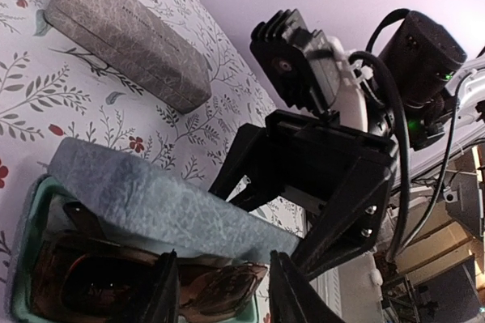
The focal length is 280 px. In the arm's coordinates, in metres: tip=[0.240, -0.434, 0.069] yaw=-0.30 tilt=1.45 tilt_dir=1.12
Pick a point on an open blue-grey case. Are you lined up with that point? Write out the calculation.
Open blue-grey case: at (161, 210)
Spot straight below the gripper: (224, 264)
Gap right in the image ≈ -0.045 m
Gap up in the image ≈ -0.008 m (as if seen from straight overhead; perspective puts the point's pixel above the landing spot)
Image right, in the arm's axes = (cos(yaw), sin(yaw)) = (cos(-0.30), sin(-0.30)) = (0.955, -0.296)
Image up, in the arm's axes = (-sin(yaw), cos(yaw)) = (0.296, 0.955)
Move = gap right × image right + gap up × image up = -0.045 × (0.955, -0.296) + (-0.008) × (0.296, 0.955) = (-0.045, 0.006) m
New position = tip + move = (0.240, -0.434) + (-0.045, 0.006) = (0.195, -0.428) m
Length of the move = √((-0.045)² + 0.006²) = 0.045 m
Lined up (within 0.02 m)? 0.045 ≥ 0.02, so no
